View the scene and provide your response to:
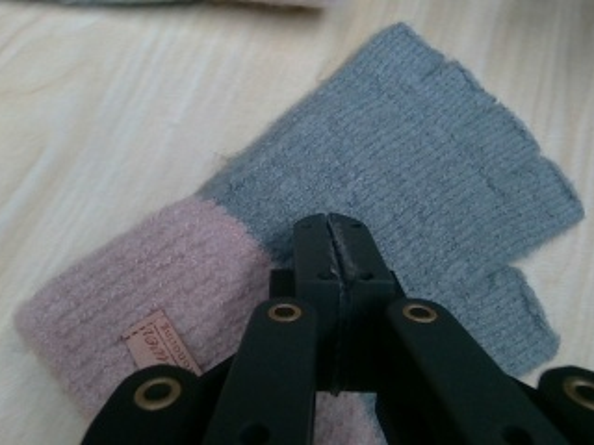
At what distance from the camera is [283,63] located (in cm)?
14.1

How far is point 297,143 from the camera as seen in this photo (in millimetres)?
132

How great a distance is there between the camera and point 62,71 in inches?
5.03

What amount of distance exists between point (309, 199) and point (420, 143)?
0.150ft

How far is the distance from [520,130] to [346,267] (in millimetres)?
106

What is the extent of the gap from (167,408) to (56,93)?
0.372 ft

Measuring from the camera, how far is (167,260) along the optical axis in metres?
0.114

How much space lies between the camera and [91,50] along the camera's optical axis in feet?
0.432

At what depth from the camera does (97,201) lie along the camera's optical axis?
0.116 metres

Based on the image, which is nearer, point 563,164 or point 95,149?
point 95,149

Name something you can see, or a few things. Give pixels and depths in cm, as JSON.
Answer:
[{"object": "fingerless knit glove", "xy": [416, 175], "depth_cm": 13.5}]

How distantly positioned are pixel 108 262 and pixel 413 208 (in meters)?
0.093

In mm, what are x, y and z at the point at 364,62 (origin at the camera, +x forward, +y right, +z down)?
(147, 25, -59)

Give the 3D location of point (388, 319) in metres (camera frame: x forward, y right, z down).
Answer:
(0.071, 0.016, 0.017)

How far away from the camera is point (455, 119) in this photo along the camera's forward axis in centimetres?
14.5

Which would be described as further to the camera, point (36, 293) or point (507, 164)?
point (507, 164)

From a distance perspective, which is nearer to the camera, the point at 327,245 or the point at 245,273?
the point at 327,245

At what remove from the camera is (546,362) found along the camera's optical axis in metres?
0.121
